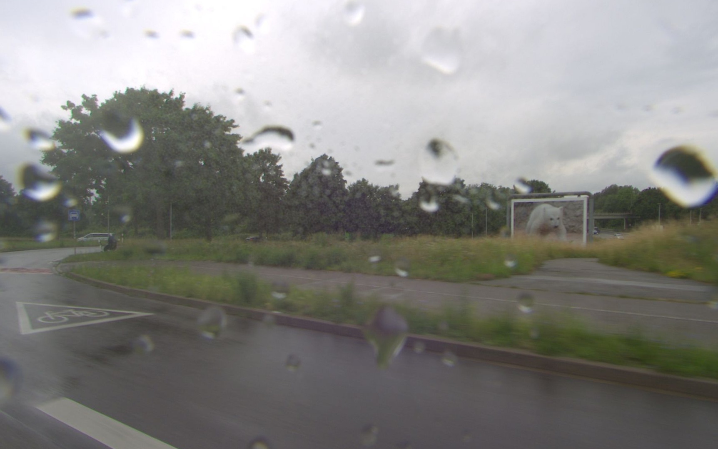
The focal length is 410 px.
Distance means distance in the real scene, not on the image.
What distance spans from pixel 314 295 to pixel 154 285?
5727 mm

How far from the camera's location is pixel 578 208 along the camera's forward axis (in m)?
40.0

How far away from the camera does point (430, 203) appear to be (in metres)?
65.1

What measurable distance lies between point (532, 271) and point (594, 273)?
179 centimetres

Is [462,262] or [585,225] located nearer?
[462,262]

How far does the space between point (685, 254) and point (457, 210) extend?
53.3m

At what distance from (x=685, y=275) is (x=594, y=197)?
31.6 meters

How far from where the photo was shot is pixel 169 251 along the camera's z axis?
2224 centimetres

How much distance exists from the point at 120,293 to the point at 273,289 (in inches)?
190

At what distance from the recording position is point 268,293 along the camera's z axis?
8218 mm

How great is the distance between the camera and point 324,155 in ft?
202

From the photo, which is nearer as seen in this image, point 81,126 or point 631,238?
point 631,238

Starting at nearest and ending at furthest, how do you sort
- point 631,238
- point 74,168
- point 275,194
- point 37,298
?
1. point 37,298
2. point 631,238
3. point 74,168
4. point 275,194

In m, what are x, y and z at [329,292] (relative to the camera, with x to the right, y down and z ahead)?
(-0.57, 1.23, 7.71)

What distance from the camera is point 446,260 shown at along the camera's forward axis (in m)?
13.2

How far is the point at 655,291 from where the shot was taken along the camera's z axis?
862 cm

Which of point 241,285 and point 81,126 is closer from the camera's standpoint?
point 241,285

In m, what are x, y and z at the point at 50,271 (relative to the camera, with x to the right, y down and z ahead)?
(-13.07, 1.90, 17.35)

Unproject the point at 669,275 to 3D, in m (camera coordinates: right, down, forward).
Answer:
(8.76, 1.40, 11.49)

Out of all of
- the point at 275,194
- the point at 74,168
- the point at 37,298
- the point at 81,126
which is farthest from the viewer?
the point at 275,194

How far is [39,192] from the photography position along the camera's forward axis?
215ft

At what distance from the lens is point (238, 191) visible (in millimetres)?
35126

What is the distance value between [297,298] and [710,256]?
11906 mm
